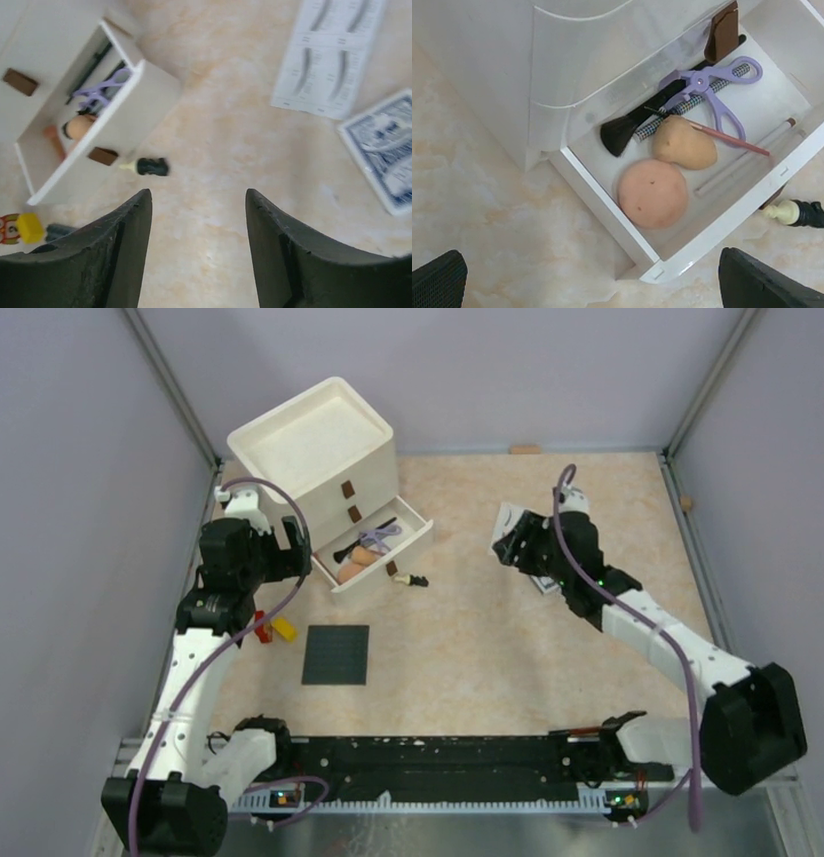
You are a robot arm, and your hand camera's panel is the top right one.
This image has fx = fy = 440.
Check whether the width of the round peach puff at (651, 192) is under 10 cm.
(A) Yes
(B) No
A
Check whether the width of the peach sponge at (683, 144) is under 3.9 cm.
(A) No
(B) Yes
A
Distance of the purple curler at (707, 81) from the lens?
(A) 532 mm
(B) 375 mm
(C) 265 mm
B
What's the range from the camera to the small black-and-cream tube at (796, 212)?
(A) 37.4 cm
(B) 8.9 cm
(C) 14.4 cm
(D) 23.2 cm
A
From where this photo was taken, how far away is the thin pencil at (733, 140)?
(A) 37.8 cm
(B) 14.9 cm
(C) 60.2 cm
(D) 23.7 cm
A
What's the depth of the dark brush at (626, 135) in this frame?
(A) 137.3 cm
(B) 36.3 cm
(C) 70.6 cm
B
